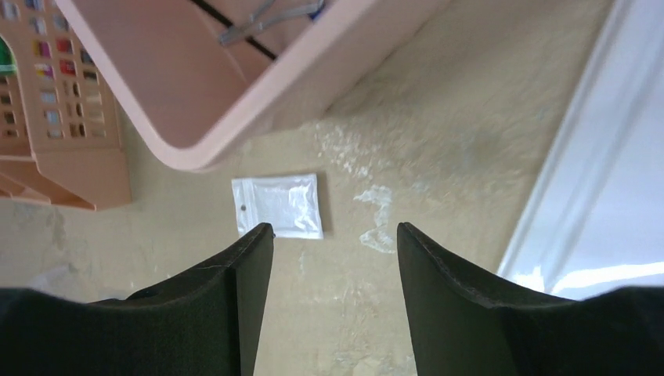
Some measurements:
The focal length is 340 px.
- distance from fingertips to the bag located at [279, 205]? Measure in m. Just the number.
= 0.184
